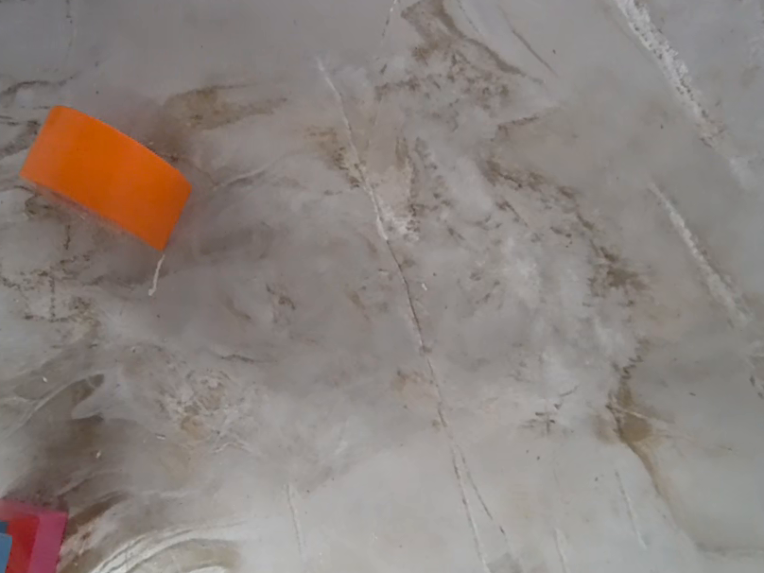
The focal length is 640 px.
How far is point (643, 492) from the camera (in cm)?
26.3
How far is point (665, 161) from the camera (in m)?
0.280
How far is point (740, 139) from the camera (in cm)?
27.9
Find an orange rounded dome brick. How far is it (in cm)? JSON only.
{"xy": [90, 159], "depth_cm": 25.5}
